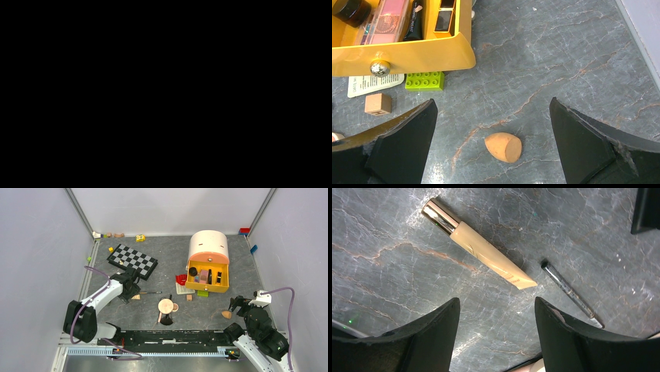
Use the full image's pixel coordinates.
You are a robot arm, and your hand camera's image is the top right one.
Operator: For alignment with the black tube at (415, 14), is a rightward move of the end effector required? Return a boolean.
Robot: false
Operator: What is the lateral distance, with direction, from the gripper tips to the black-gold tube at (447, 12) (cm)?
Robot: It's 6.5 cm left.
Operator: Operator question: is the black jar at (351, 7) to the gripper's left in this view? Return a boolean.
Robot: true
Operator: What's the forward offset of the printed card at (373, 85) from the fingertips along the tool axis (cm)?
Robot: Estimated 16.1 cm.
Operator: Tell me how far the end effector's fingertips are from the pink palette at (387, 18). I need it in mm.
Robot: Looks like 239 mm.
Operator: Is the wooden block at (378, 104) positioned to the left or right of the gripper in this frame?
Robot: Going by the photo, left.
